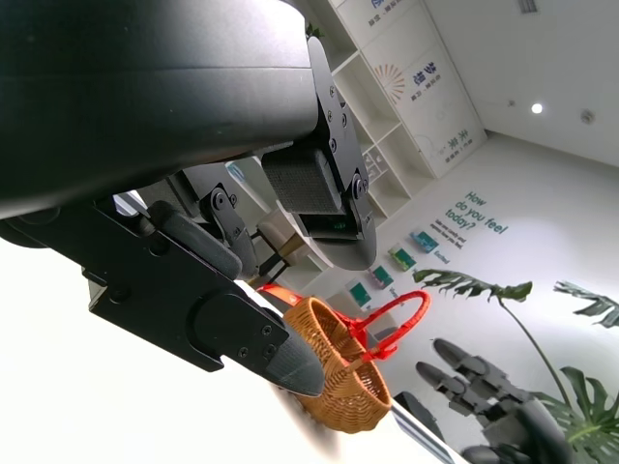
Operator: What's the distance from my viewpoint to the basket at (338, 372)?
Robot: ~18.1 in
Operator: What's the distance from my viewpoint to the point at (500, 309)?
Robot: ~111.7 in
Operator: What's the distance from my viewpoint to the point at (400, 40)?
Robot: ~136.7 in
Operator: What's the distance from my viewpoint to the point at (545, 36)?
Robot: ~101.0 in
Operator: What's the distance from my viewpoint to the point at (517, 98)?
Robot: ~128.2 in
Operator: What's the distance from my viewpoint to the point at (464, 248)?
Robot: ~132.6 in
